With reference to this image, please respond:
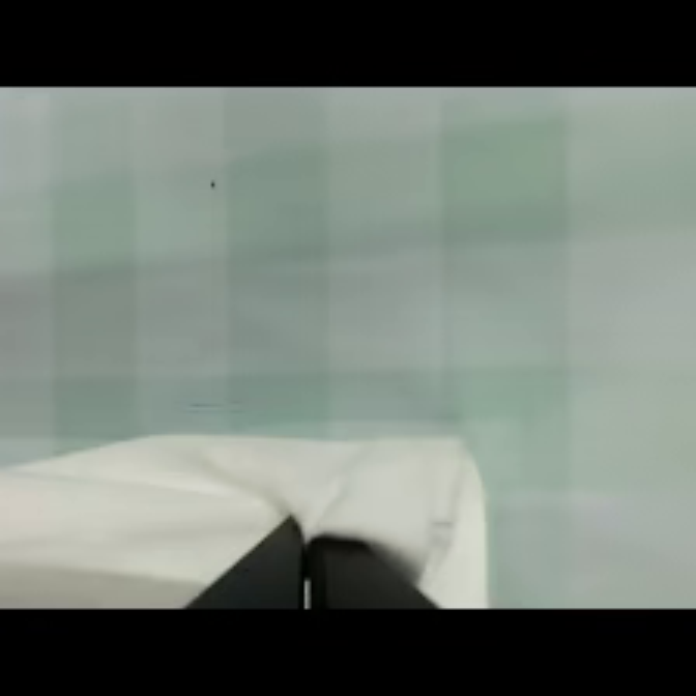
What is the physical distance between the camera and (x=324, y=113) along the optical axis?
0.828 ft

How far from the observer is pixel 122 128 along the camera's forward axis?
28.0 cm

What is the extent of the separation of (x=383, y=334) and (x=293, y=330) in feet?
0.109

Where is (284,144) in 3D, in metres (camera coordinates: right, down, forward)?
(-0.006, -0.088, 0.258)

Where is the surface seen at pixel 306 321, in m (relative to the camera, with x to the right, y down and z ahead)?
(0.002, -0.024, 0.255)

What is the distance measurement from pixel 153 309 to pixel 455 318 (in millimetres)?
115

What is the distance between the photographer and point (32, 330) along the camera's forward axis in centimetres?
29.4

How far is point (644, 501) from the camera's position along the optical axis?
0.219 meters

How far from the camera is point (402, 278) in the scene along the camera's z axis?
0.243 meters

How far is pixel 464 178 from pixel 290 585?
0.505ft

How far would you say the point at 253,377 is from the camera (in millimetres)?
263

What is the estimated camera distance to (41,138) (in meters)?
0.293

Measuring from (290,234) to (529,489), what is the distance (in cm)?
12.1

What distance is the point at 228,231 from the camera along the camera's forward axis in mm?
265

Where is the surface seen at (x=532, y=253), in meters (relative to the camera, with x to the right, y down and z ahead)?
(0.074, -0.043, 0.229)

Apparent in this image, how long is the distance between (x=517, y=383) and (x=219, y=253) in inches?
4.62

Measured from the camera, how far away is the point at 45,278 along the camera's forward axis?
292 millimetres

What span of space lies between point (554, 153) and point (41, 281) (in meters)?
0.200
